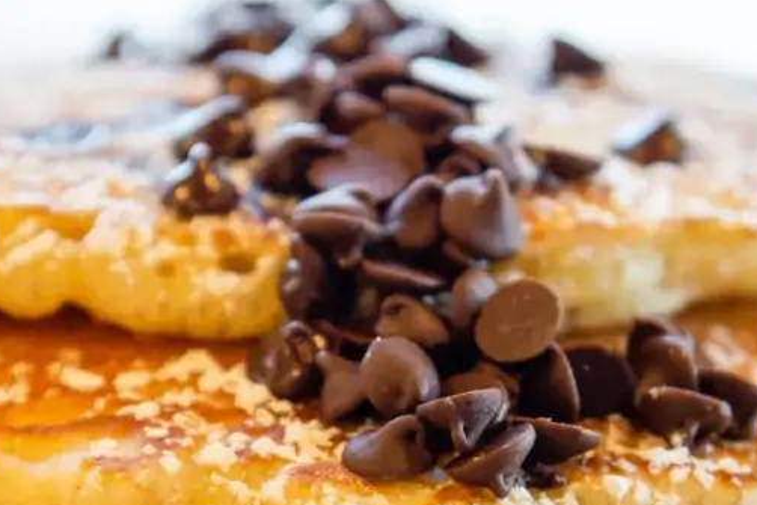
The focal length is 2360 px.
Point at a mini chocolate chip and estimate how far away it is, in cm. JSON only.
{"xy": [373, 160], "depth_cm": 22.9}
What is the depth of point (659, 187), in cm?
23.6
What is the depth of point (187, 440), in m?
0.210
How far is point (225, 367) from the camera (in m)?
0.221
